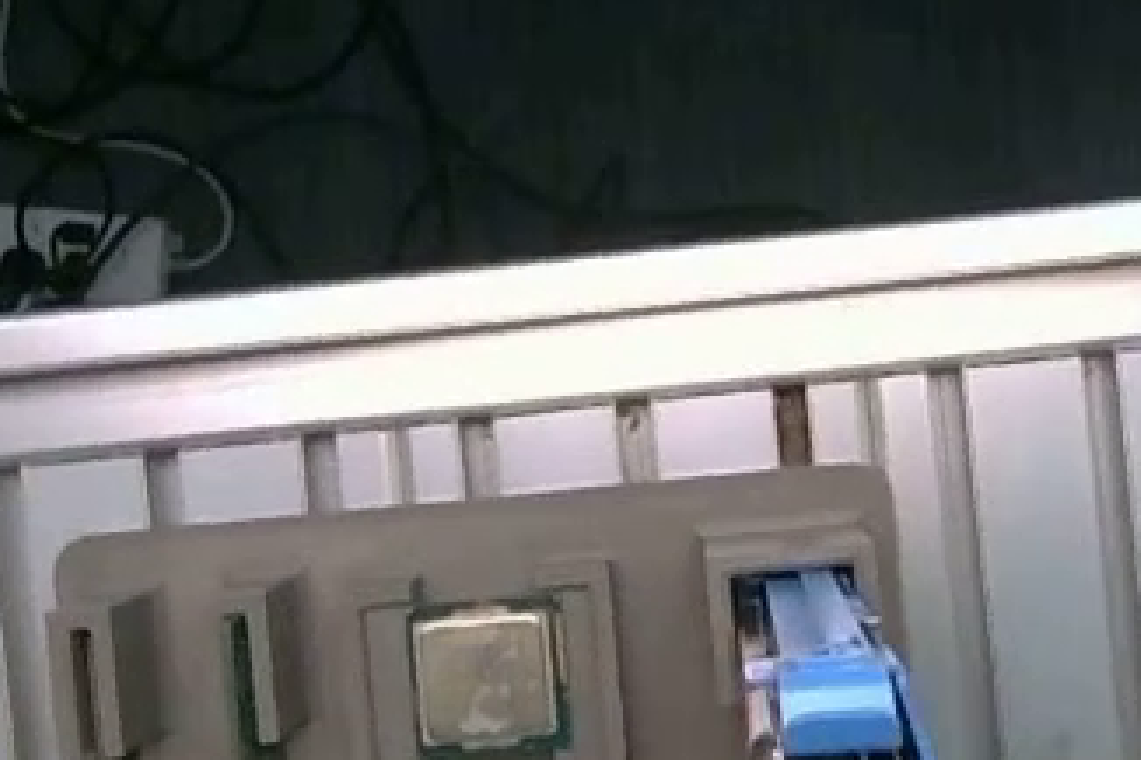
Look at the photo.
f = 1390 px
For my lab report, what is the width of the square silver processor chip?
=> To grasp the square silver processor chip, the gripper must open about 1.3 in.
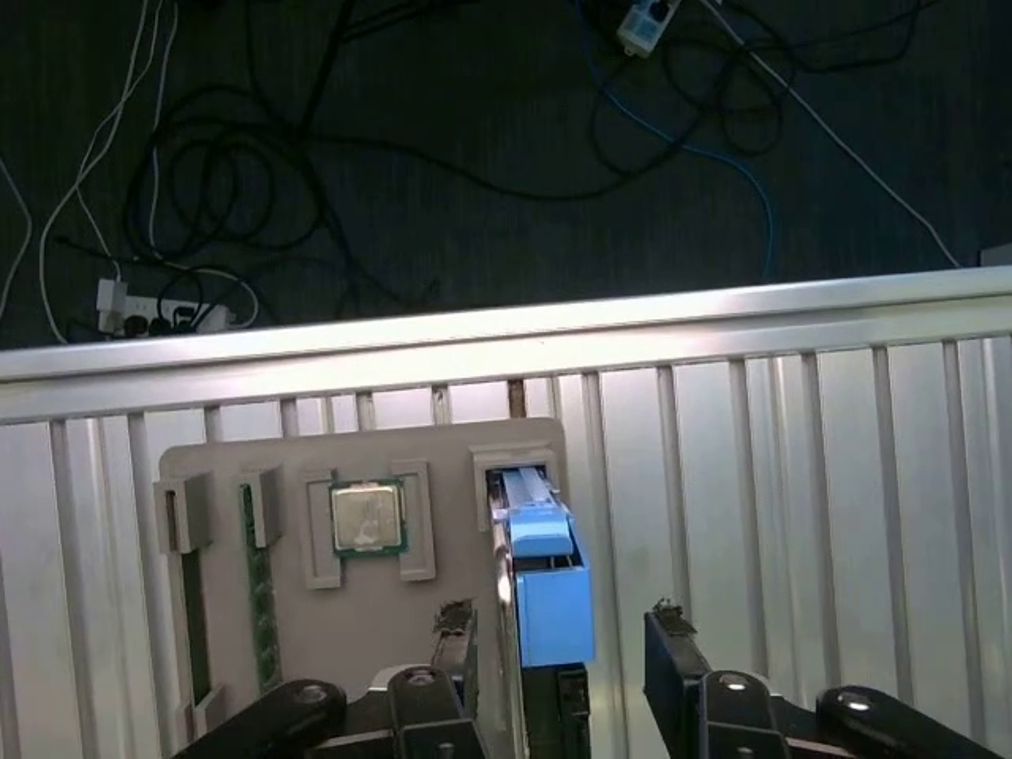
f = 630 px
For my lab report, what is the width of the processor chip?
=> To grasp the processor chip, the gripper must open about 1.3 in.
